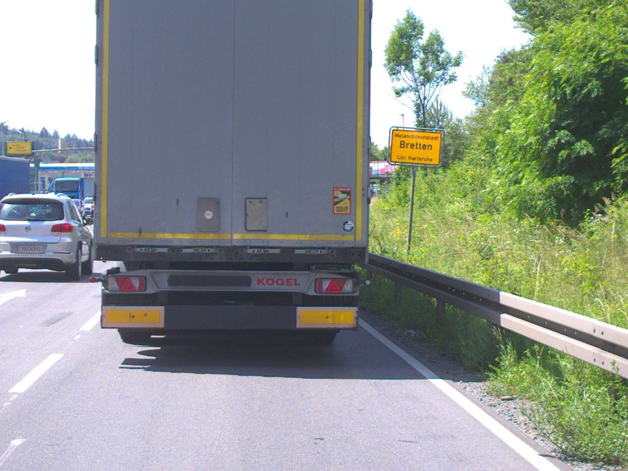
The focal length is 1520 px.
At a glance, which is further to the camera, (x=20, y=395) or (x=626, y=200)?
(x=626, y=200)

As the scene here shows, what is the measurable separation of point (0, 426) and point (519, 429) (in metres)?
3.59

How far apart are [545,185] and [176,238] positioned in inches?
608

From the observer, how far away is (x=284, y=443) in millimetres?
9839

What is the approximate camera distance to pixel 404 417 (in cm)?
1111

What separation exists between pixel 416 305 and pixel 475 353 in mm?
4884

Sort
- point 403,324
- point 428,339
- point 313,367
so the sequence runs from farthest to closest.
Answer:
point 403,324, point 428,339, point 313,367

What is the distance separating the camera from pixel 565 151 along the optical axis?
1142 inches

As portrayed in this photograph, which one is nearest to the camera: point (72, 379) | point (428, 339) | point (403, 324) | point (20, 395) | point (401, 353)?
point (20, 395)

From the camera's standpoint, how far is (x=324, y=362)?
46.9 feet

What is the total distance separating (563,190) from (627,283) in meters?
8.11

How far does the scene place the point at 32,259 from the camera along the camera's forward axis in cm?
2824

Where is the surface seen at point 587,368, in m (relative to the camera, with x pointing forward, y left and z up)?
(11.83, -2.11, -1.02)

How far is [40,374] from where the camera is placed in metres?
13.4

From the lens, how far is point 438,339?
1756 centimetres

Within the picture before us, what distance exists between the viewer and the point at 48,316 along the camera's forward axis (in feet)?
65.6

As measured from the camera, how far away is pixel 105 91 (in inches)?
539

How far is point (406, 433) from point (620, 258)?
11.7 meters

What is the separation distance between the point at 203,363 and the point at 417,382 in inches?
90.7

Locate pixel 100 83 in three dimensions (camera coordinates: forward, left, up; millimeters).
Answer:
(13640, 1922, 1360)

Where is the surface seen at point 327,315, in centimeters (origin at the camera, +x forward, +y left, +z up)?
(1398, -13, -73)

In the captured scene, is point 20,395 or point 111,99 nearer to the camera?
point 20,395

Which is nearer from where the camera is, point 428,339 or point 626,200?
point 428,339
